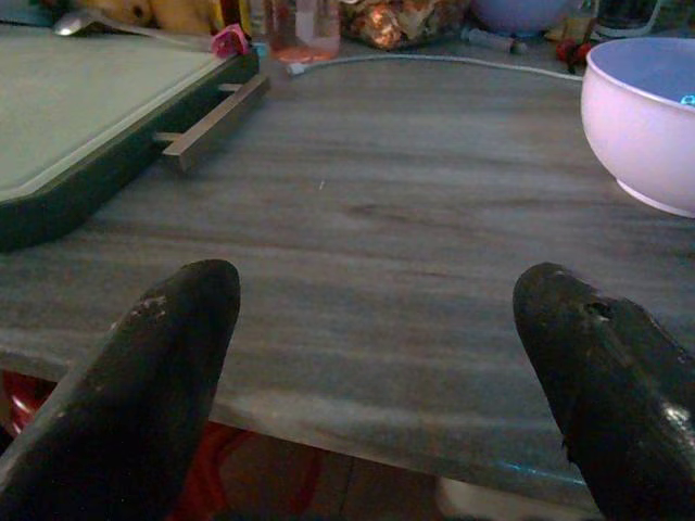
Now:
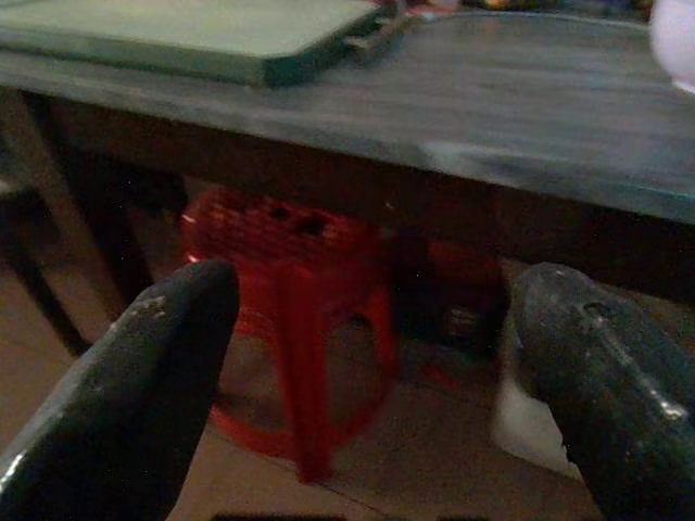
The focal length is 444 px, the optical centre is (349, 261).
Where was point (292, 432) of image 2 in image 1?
out of view
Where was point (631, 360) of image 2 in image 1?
on the gripper
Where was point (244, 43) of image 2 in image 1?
out of view
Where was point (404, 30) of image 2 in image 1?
[266, 94]
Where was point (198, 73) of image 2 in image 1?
out of view
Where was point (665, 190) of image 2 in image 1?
hidden
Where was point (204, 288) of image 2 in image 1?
on the gripper
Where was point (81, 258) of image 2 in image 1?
out of view
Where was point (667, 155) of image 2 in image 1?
hidden
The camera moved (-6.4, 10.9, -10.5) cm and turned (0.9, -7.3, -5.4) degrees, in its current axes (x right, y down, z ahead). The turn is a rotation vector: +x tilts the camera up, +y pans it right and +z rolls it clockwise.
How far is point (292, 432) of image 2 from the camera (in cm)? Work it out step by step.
Same point in image 1: out of view, so can't triangulate
Depth by eye ≈ 70.2 cm
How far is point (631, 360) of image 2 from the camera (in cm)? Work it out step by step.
Same point in image 1: it moves with the camera, so can't triangulate
Depth by eye ≈ 6.3 cm
